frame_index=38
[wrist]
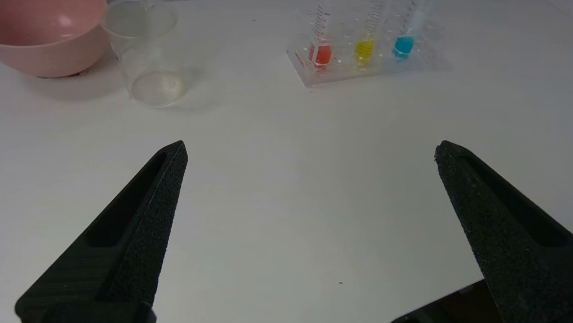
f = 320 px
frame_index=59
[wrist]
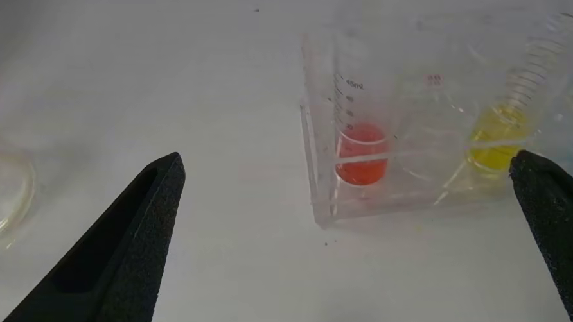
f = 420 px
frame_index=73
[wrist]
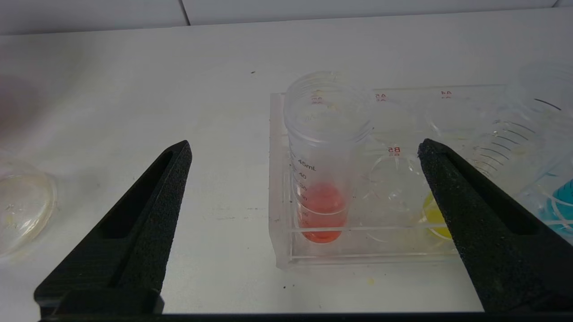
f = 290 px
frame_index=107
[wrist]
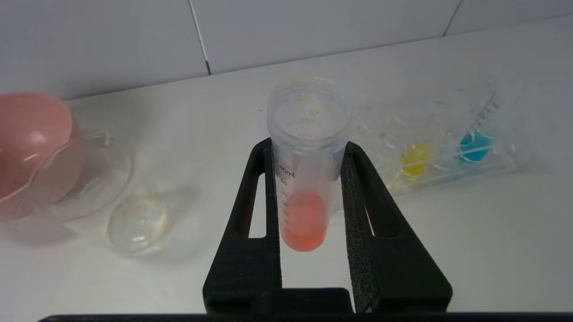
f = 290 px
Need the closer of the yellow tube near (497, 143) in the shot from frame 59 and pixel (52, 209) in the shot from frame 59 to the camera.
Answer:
the yellow tube near (497, 143) in the shot from frame 59
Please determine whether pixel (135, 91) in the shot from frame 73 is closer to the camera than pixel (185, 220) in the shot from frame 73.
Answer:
no
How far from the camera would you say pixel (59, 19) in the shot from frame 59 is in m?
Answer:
0.338m
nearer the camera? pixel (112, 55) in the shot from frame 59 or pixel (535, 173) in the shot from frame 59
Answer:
pixel (535, 173) in the shot from frame 59
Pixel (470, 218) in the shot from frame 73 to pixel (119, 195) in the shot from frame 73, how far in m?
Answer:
0.230m
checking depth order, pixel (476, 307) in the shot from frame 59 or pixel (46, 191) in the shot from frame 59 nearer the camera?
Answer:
pixel (476, 307) in the shot from frame 59
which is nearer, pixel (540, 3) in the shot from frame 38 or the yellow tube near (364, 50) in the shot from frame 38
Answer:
the yellow tube near (364, 50) in the shot from frame 38
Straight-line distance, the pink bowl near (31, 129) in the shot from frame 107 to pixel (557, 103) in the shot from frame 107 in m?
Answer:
0.703m
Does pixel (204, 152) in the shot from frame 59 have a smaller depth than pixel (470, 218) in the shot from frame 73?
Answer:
no
